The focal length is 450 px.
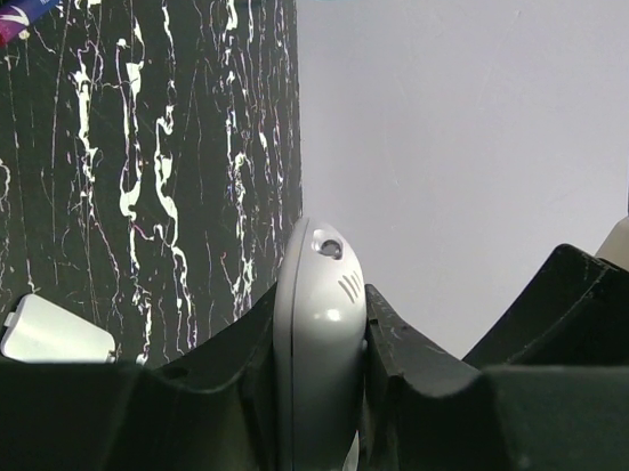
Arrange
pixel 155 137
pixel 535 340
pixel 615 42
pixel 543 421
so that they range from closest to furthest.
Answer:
pixel 543 421
pixel 535 340
pixel 155 137
pixel 615 42

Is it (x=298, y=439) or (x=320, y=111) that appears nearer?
(x=298, y=439)

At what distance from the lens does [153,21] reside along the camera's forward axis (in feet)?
0.96

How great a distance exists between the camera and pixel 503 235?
2.283 ft

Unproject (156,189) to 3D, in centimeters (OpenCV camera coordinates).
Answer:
(-10.4, -3.0, 29.7)

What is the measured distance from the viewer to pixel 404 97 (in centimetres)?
69.7

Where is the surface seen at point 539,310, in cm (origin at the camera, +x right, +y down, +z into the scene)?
(8.3, 2.8, 16.0)

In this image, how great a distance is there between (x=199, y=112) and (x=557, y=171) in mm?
562

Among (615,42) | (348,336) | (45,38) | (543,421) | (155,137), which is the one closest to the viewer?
(543,421)

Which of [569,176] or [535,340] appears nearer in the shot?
[535,340]

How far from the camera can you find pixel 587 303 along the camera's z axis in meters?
0.15

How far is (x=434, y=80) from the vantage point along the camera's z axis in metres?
0.69

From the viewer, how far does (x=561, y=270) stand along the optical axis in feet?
0.53

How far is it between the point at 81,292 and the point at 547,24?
0.71 meters

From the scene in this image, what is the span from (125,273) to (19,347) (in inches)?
3.12

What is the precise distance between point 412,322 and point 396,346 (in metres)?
0.68

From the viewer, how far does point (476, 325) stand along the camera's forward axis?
2.372ft

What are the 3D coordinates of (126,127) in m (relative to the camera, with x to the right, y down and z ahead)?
(-0.111, -0.064, 0.264)

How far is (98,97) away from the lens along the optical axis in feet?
0.79

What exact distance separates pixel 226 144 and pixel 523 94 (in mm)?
492

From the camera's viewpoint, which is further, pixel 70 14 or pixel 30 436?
pixel 70 14

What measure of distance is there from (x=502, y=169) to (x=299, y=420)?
676mm

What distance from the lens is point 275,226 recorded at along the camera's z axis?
1.837ft
